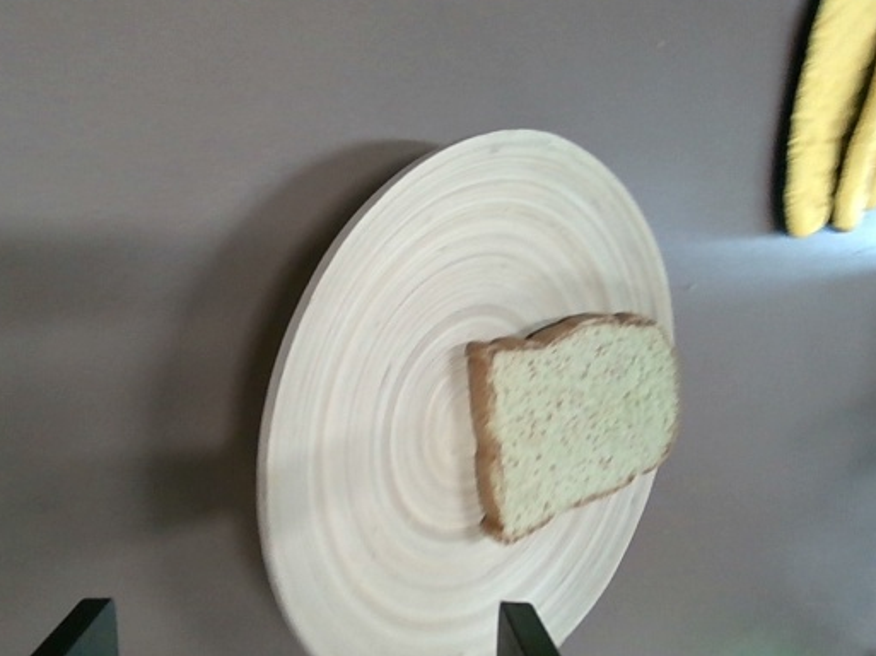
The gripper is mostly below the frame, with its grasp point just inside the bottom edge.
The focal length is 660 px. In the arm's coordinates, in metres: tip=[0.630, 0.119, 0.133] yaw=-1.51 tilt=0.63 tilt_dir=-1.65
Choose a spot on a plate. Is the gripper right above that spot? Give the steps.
Plate: at (378, 487)
Going straight down, the gripper lands at: (130, 501)
Error right in the picture: about 0.116 m
Error up in the picture: about -0.014 m, ignoring height (the point only appears above the landing spot because of the viewpoint)
Picture right, in the arm's axes = (cos(yaw), sin(yaw)) = (cos(-1.51), sin(-1.51)) = (0.061, -0.998)
Picture up, in the arm's axes = (-sin(yaw), cos(yaw)) = (0.998, 0.061)
Move = error right * picture right + error up * picture up = 0.116 * (0.061, -0.998) + (-0.014) * (0.998, 0.061) = (-0.007, -0.117) m
Goal = tip + move = (0.630, 0.119) + (-0.007, -0.117) = (0.623, 0.002) m
Distance to move = sqrt((-0.007)^2 + (-0.117)^2) = 0.117 m
Lined up (within 0.02 m)? 0.117 >= 0.02, so no
